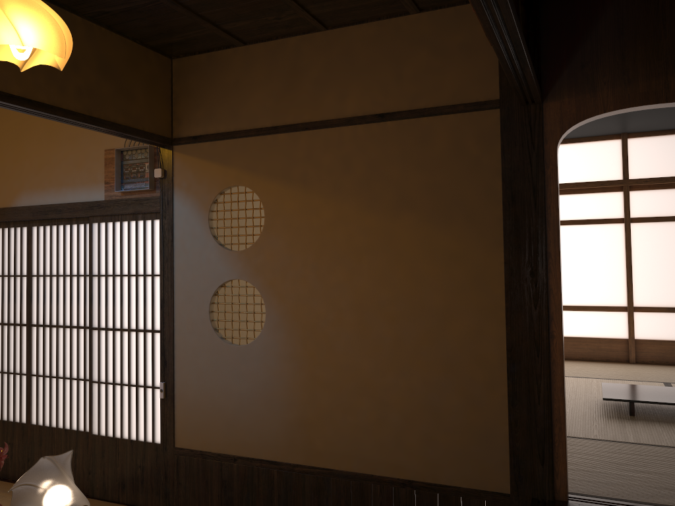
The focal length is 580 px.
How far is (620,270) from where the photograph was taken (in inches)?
410

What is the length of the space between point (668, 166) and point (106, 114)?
9.97m

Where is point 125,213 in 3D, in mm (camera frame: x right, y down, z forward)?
(-1477, -156, 4074)

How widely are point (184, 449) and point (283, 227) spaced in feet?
5.28

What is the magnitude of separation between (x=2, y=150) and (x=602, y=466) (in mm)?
4790

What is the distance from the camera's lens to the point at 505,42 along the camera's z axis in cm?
213

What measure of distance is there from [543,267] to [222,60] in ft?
7.76

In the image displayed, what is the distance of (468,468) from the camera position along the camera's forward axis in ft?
10.1

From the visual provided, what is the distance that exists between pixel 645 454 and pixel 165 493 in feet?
10.0

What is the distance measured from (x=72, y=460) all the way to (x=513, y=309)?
3.36 metres

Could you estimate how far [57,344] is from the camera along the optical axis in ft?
14.4

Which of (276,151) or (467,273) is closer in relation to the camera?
(467,273)

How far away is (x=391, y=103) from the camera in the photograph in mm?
3323

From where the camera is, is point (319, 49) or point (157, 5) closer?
point (157, 5)

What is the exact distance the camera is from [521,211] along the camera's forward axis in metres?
3.02

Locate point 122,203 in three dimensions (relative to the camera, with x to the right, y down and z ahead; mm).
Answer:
(-1499, -225, 4083)

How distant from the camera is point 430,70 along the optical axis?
324cm

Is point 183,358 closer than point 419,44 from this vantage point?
No

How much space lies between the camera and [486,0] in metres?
1.81

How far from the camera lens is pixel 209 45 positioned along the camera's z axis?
374cm

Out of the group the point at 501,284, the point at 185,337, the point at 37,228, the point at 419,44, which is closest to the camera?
the point at 501,284

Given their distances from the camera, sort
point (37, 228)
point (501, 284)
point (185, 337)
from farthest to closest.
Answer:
point (37, 228) → point (185, 337) → point (501, 284)

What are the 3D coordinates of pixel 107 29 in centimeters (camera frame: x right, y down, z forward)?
(-135, -121, 343)
